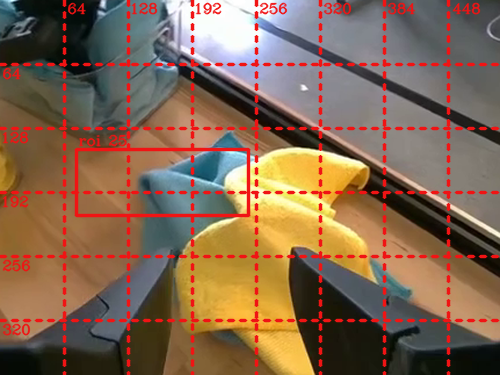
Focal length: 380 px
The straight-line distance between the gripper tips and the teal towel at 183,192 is 203 mm.
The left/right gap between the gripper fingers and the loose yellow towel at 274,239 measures 41 mm to the right.
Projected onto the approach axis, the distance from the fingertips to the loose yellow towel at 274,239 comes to 142 mm.
